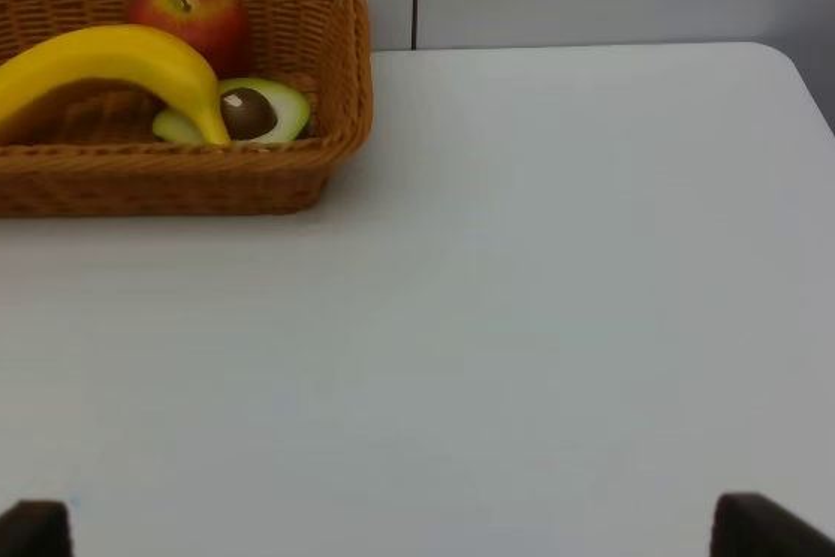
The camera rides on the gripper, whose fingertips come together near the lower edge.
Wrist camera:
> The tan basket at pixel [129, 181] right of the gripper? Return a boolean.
false
